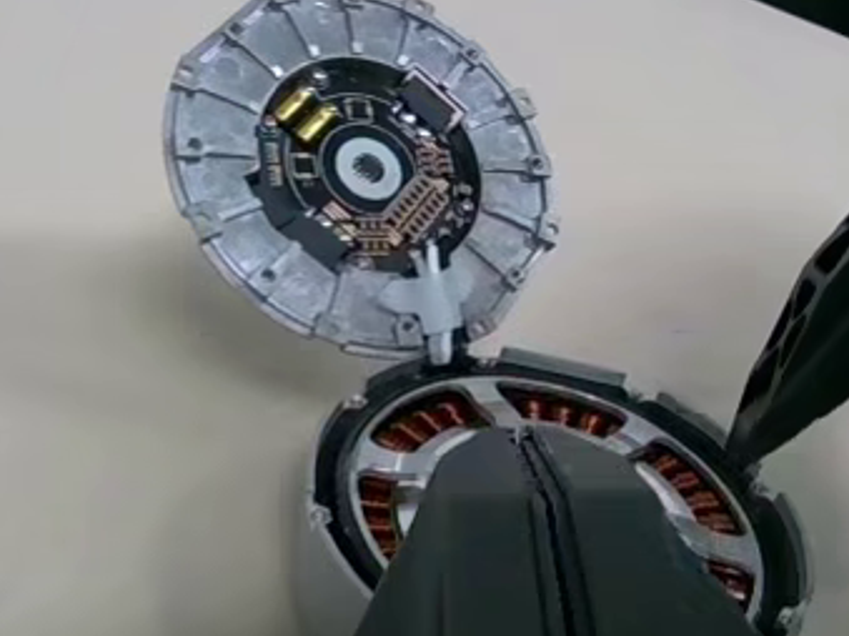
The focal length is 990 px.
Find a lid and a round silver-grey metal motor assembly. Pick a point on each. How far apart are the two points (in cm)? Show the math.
Lid: at (361, 171), depth ≈ 20.4 cm
Round silver-grey metal motor assembly: at (389, 436), depth ≈ 17.0 cm
Difference across the image ≈ 5.3 cm
Depth difference = 20.4 − 17.0 = 3.4 cm
Distance = √(difference across the image² + depth difference²) = √(5.3² + 3.4²) = 6.3 cm
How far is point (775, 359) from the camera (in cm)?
19.5
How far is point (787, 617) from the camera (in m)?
0.152
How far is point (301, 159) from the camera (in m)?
0.201
